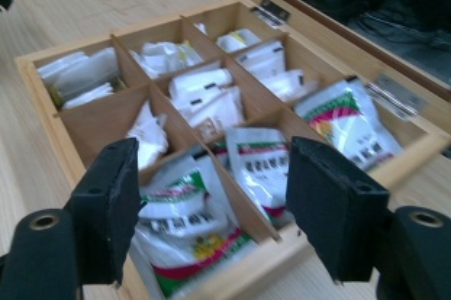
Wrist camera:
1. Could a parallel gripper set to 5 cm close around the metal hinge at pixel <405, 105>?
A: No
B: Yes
B
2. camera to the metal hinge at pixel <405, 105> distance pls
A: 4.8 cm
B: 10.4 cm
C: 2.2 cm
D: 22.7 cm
D
